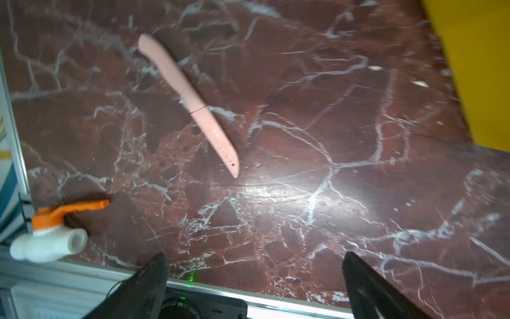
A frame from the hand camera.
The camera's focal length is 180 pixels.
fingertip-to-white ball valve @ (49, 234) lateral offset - 26.4 cm to the left
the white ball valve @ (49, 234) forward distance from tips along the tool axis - 10.2 cm
